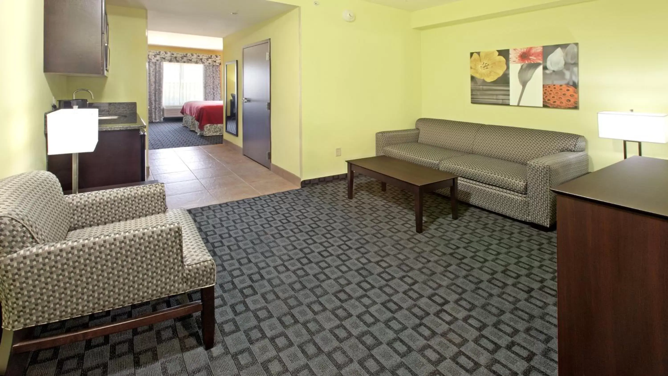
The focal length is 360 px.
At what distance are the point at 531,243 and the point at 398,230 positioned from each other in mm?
1041

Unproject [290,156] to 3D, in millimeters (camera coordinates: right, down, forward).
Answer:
(-566, -417, 4691)

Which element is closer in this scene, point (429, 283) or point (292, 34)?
point (429, 283)

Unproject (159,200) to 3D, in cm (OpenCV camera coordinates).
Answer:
(-105, 8, 216)

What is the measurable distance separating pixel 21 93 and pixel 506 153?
4165mm

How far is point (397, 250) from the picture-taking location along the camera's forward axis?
2.71m

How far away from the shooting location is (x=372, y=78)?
4816 millimetres

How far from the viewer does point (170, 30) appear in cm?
618

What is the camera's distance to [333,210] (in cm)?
362

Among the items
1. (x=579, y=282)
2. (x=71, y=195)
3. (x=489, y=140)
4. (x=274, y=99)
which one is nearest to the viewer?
(x=579, y=282)

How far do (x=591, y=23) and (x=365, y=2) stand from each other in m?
2.47

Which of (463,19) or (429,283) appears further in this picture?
(463,19)

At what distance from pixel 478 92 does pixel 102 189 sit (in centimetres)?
421

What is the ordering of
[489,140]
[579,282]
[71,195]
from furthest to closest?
[489,140], [71,195], [579,282]

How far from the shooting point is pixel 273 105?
16.6 ft

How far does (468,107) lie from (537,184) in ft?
6.73

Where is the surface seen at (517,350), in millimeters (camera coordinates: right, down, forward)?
(849, 749, 1661)

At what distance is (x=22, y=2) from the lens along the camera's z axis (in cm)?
211

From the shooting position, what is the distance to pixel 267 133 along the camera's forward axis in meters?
5.32

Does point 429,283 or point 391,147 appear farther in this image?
point 391,147

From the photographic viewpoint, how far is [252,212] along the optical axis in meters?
3.55

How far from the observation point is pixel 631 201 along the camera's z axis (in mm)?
1197

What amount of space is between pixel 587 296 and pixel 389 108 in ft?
13.3
